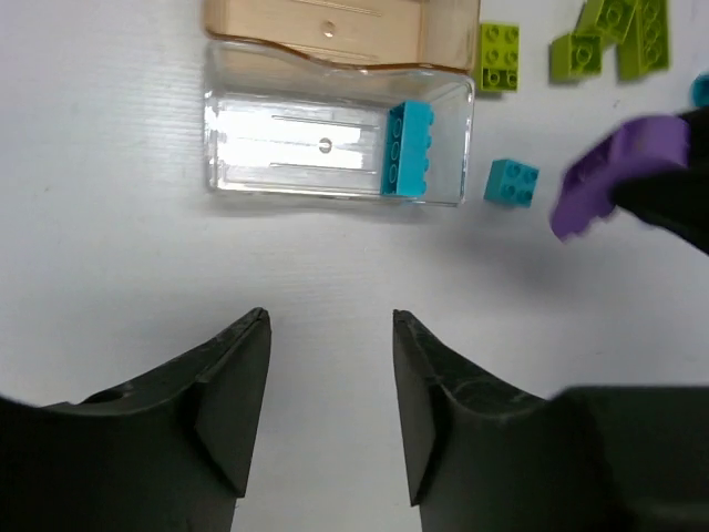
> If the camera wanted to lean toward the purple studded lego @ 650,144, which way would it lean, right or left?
Right.
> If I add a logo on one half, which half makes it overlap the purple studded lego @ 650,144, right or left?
Right.
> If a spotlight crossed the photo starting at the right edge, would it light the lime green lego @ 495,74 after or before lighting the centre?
Before.
